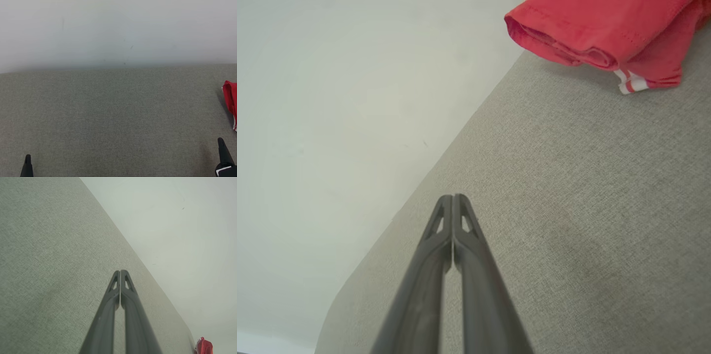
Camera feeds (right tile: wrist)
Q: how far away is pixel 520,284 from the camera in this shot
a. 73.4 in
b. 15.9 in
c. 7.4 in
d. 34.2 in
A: c.
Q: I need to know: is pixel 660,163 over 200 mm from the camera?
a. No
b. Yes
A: a.
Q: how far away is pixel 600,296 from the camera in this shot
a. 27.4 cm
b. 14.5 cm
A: b.
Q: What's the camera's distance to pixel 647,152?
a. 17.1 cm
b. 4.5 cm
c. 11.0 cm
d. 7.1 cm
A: a.
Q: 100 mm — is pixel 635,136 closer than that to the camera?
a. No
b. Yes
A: a.
